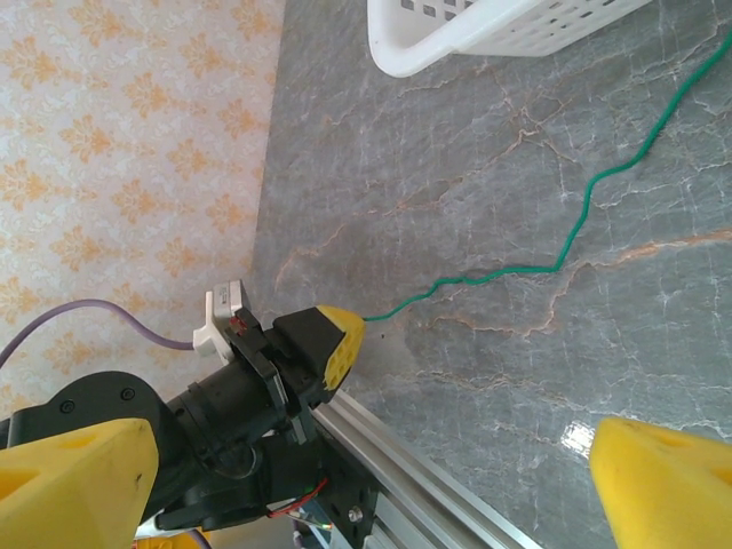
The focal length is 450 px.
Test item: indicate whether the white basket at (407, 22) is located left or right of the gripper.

Right, judging by the image.

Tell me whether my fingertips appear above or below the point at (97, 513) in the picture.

In the picture, the fingertips are above the point at (97, 513).

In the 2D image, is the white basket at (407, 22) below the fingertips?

No.

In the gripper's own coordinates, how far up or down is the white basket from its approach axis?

8.8 cm up in the tool frame.

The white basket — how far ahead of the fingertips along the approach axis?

The white basket is 20.8 cm ahead.

